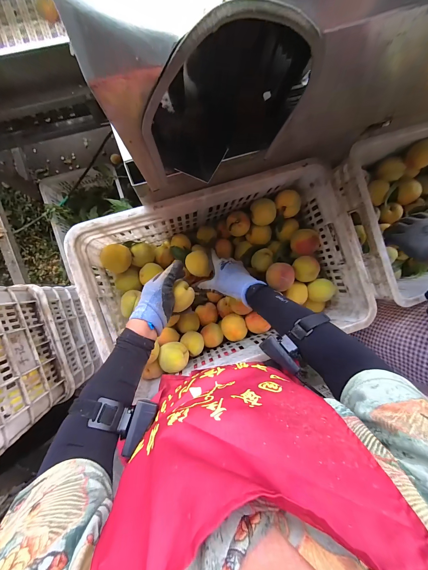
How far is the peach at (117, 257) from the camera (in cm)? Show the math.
Endpoints: (99, 259), (132, 259)
Actual span ≈ 7.5 cm
Span in the image = 132 - 99 = 33 px
Focal length ≈ 230 px
Depth = focal length · actual span / span in the image = 230 · 7.5 / 33 = 52.3 cm
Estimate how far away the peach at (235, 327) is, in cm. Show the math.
Endpoints: (233, 313), (233, 342)
Actual span ≈ 7.0 cm
Span in the image = 342 - 313 = 29 px
Depth = focal length · actual span / span in the image = 230 · 7.0 / 29 = 55.5 cm
